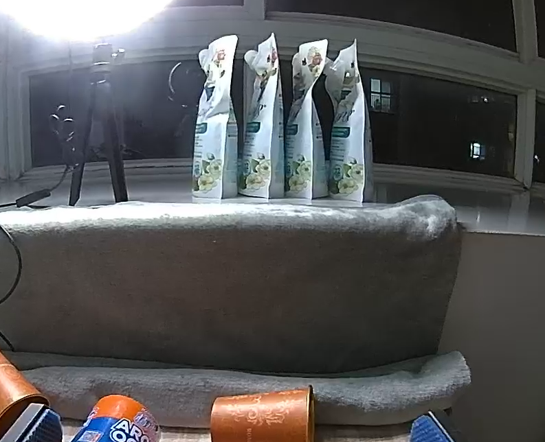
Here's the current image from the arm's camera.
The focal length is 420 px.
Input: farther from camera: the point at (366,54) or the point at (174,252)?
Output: point at (366,54)
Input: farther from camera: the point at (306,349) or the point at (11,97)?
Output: point at (11,97)
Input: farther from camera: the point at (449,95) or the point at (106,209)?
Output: point at (449,95)
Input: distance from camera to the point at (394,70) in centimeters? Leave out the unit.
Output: 118.2
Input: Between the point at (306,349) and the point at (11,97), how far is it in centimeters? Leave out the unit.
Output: 109.9
